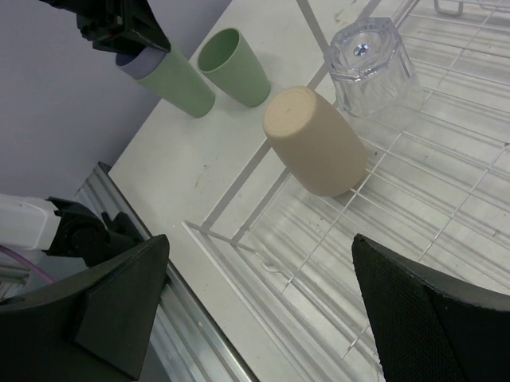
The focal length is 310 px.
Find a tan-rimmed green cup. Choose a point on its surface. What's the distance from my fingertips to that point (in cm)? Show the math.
Where the fingertips would meet: pixel (258, 233), depth: about 14.9 cm
Tan-rimmed green cup: pixel (229, 63), depth: about 42.1 cm
Forward = object depth - fingertip depth = 42.1 - 14.9 = 27.2 cm
Right of the fingertips: about -4.2 cm
Down from the fingertips: about -19.7 cm
Straight-line distance = sqrt(forward^2 + right^2 + down^2) = sqrt(27.2^2 + (-4.2)^2 + (-19.7)^2) = 33.8 cm
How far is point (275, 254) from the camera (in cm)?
39.5
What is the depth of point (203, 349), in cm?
39.4
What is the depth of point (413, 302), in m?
0.087
